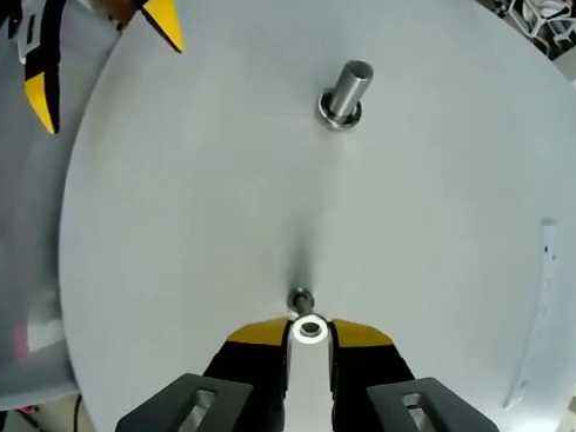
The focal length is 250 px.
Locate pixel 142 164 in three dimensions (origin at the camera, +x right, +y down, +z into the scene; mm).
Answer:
(-123, -43, 182)

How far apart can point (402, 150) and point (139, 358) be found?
29.8cm

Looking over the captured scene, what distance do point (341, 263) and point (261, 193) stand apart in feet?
0.261

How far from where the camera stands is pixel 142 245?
17.7cm

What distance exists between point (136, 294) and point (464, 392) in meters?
0.357

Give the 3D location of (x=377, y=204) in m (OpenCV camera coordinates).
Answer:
(0.071, -0.009, 0.190)

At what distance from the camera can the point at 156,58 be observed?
19.1 cm

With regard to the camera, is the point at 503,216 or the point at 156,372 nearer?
the point at 156,372

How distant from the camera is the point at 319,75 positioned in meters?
0.197

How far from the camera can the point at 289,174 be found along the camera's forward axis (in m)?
0.188

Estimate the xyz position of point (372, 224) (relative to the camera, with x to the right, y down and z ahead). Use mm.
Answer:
(66, 7, 188)

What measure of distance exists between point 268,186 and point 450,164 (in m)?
0.172

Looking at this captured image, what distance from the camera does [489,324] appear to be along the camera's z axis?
0.188 m

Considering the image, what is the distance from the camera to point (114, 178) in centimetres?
18.0

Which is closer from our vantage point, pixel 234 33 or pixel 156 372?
pixel 156 372

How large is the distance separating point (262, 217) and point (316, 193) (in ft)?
0.145

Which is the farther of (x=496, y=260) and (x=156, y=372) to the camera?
(x=496, y=260)

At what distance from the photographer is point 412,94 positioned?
0.202 m

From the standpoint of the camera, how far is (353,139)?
19.3 centimetres

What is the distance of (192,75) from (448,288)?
12.02 inches

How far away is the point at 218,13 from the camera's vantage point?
7.86 inches
